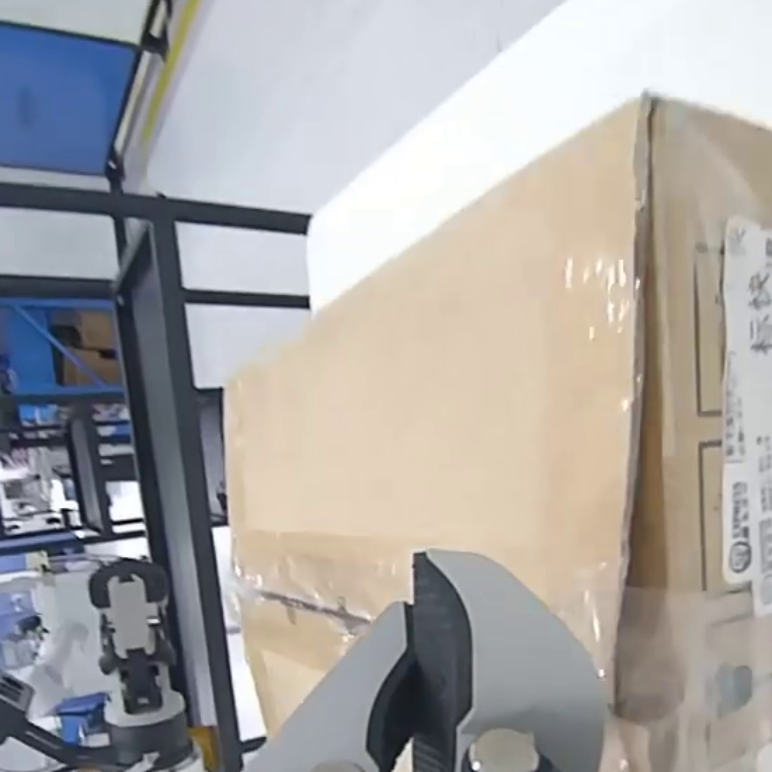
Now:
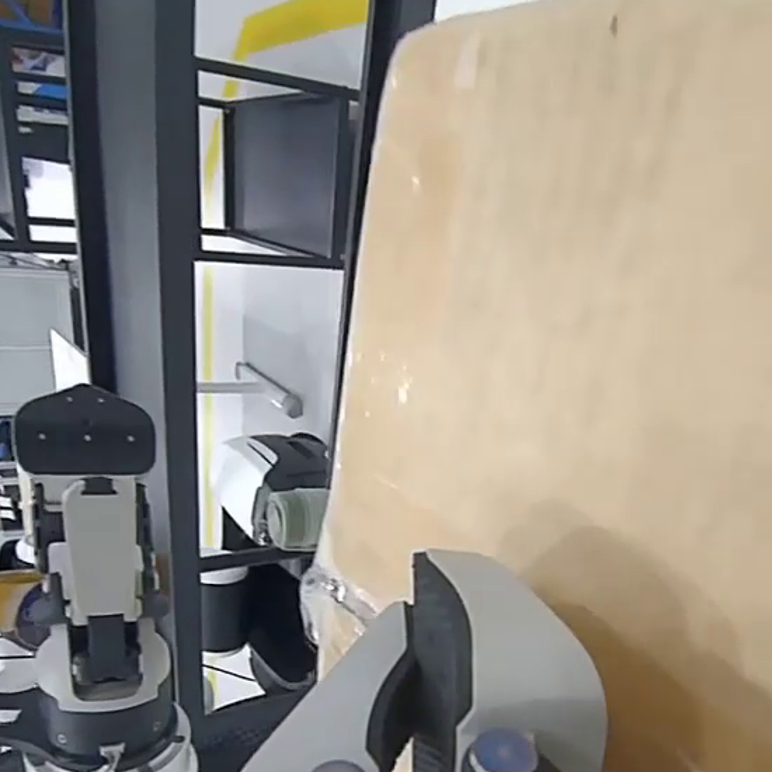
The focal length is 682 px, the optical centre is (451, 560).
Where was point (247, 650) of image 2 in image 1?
out of view
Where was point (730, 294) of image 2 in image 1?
[279, 427]
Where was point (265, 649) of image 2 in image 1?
out of view
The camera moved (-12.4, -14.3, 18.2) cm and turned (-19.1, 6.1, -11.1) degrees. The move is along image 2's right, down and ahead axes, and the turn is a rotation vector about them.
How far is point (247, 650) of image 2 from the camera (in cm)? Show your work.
In image 1: out of view, so can't triangulate
Depth ≈ 146.3 cm
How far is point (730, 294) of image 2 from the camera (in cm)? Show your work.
In image 1: (279, 427)
Lens distortion: too large to triangulate
Depth ≈ 8.4 cm
